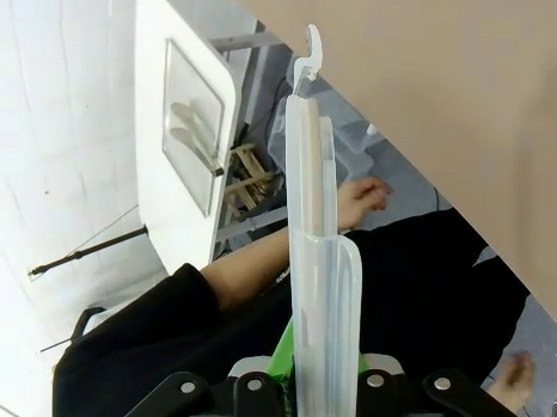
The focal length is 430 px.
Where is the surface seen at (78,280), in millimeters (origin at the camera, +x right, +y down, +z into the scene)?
(-1473, 519, 2925)

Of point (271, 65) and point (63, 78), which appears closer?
point (63, 78)

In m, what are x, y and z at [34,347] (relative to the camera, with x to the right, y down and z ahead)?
(-2.062, 1.145, 3.108)

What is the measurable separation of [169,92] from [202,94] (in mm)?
219

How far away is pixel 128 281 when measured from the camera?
3.36 m

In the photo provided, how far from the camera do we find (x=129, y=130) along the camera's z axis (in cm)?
228.5

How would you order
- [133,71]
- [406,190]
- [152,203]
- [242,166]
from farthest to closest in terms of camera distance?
1. [242,166]
2. [133,71]
3. [406,190]
4. [152,203]

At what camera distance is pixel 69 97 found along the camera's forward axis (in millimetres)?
1875

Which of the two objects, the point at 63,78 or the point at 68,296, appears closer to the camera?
the point at 63,78

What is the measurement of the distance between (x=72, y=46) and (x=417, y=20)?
1.71 metres

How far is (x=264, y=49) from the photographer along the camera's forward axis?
217.8 cm

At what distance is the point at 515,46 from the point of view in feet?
1.21

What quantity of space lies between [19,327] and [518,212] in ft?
11.16

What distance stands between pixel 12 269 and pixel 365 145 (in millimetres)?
2244

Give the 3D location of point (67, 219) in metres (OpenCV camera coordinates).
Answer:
(-1.286, 0.062, 2.431)

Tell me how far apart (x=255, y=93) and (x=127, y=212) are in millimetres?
1145

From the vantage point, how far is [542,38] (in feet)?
1.12

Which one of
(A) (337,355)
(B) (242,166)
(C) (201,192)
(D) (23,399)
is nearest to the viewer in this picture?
(A) (337,355)

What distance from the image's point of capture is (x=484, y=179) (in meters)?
0.46

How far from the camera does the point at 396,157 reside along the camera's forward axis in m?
1.84

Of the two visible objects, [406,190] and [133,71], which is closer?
[406,190]

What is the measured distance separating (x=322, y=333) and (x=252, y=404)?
0.085 ft

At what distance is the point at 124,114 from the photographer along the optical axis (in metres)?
2.18
